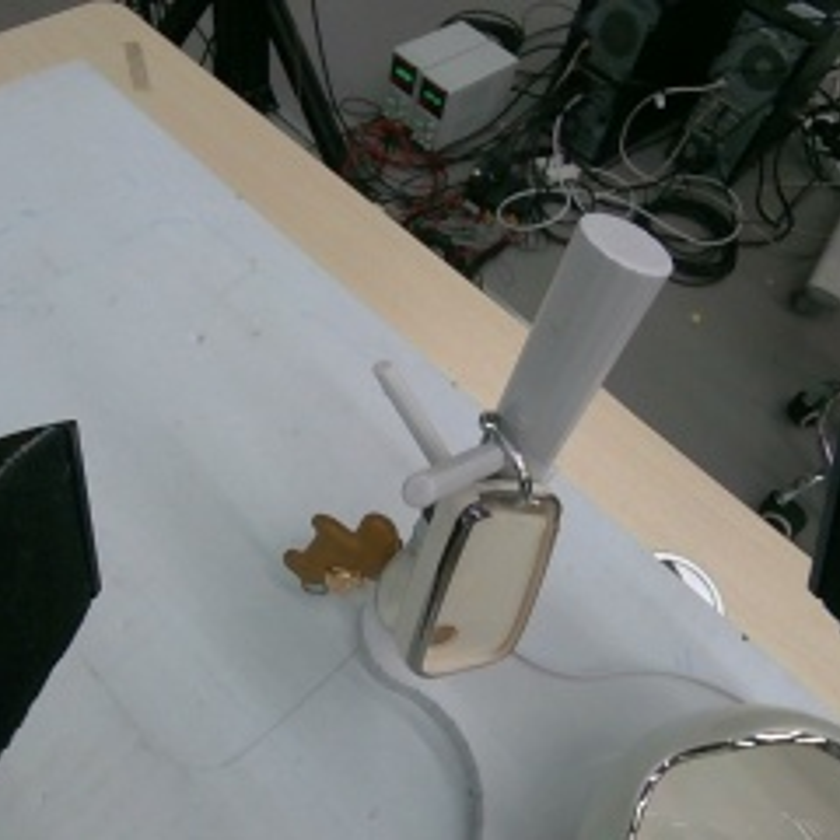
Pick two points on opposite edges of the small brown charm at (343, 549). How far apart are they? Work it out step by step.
Real size ≈ 3.0 cm
Endpoints: (343, 526), (343, 589)
Size in pixels = 589 - 526 = 63 px
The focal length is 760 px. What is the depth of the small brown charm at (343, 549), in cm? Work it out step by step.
Depth = focal length * real size / size in pixels = 760 * 3.0 / 63 = 36.2 cm
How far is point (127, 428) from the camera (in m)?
0.403
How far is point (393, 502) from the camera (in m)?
0.396
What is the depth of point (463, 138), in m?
1.549
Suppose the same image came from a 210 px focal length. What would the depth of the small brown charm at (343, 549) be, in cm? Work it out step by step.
Depth = focal length * real size / size in pixels = 210 * 3.0 / 63 = 10.0 cm
